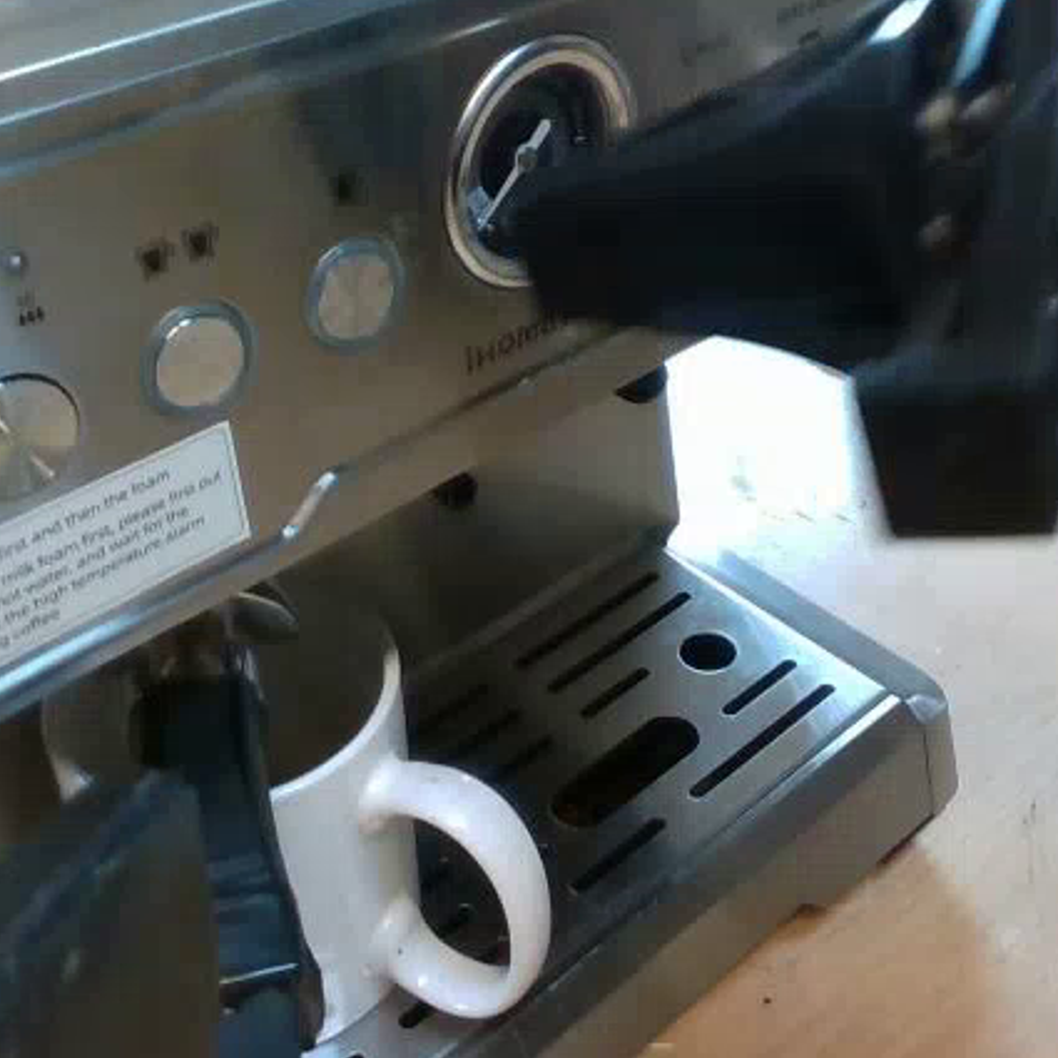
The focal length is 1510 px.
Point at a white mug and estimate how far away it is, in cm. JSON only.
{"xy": [342, 810], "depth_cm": 33.9}
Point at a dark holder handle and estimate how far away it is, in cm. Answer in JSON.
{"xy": [230, 847], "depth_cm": 25.3}
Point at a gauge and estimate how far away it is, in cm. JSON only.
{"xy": [529, 138], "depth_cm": 26.6}
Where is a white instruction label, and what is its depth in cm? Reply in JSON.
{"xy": [31, 573], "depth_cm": 22.8}
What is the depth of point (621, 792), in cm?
45.4
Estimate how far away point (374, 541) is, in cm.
44.4
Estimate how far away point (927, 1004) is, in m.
0.461
